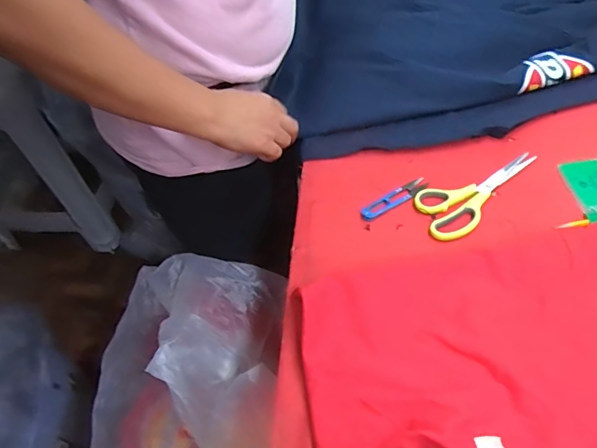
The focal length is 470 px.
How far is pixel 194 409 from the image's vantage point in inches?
25.03

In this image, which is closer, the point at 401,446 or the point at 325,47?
the point at 401,446

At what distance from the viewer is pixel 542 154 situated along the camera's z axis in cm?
62.8

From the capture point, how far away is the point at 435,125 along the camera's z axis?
0.69 metres

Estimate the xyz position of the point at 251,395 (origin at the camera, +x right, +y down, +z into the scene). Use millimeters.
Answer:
(-62, 224, 614)

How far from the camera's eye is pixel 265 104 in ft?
2.01

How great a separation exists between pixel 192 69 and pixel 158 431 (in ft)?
1.97

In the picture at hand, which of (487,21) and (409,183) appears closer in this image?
(409,183)

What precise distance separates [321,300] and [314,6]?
0.63 m

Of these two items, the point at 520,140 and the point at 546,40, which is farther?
the point at 546,40

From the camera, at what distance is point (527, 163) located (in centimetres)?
62.1

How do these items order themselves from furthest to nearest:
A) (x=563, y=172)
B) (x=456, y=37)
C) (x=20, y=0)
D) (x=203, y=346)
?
1. (x=456, y=37)
2. (x=203, y=346)
3. (x=563, y=172)
4. (x=20, y=0)

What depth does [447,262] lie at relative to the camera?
1.783 feet

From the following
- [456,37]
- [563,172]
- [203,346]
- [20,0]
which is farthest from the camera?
[456,37]

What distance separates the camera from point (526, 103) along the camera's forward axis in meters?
0.69

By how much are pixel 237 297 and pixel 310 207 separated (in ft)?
0.68

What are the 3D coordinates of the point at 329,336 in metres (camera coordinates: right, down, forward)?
(0.032, 0.118, 0.495)

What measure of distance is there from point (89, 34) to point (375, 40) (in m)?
0.45

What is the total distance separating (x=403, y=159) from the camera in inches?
26.33

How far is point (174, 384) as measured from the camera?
0.63 metres

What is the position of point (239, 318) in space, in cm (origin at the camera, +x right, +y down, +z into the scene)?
(-9.2, 14.8, 73.6)

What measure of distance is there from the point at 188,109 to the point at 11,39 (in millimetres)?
185

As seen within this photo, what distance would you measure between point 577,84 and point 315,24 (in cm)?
44.3
